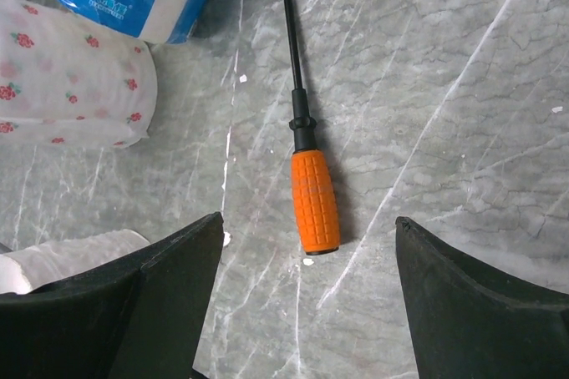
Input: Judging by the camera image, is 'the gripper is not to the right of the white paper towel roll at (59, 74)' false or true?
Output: False
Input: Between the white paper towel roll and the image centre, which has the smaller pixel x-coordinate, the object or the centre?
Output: The object
